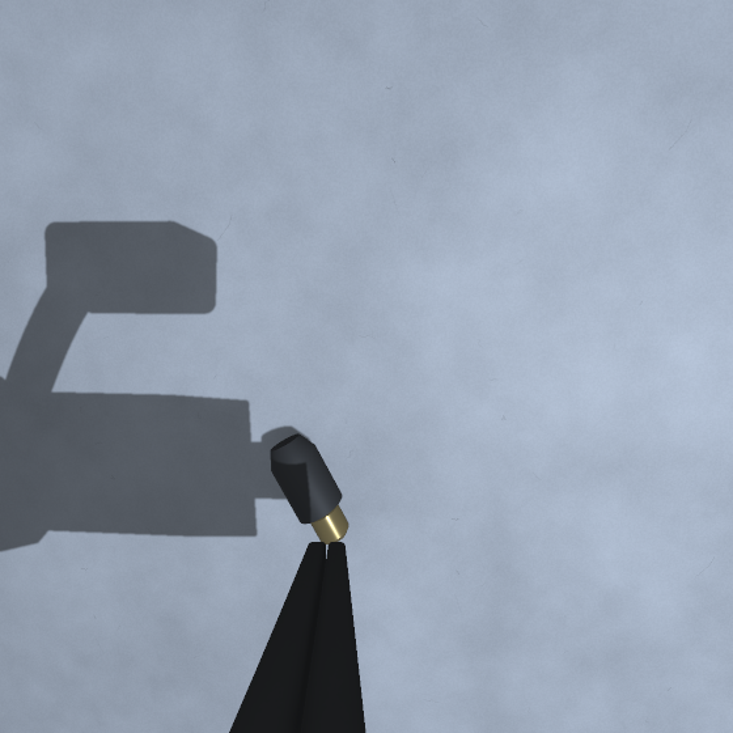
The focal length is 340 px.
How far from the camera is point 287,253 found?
0.14 m

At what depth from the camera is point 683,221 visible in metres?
0.13

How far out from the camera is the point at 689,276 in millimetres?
129

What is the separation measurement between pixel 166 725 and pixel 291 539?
0.12 m

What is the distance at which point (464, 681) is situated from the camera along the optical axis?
0.516 feet

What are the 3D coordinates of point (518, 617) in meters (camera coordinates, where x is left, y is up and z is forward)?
(-0.067, -0.110, 0.152)

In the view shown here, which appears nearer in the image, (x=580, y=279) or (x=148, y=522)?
(x=580, y=279)

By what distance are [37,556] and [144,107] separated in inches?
7.91

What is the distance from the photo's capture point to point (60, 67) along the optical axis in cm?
13.0

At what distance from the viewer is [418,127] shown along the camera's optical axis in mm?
127

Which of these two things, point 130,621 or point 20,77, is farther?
point 130,621

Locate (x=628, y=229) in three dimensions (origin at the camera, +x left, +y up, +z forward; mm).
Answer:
(-98, 51, 128)

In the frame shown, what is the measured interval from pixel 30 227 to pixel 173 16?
98 mm

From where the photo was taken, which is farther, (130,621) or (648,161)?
(130,621)

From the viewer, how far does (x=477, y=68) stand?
0.12 meters

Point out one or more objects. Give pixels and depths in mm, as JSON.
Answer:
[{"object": "plug", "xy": [309, 487], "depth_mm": 128}]

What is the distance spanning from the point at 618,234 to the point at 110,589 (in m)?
0.26

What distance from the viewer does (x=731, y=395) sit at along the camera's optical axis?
13.5 cm
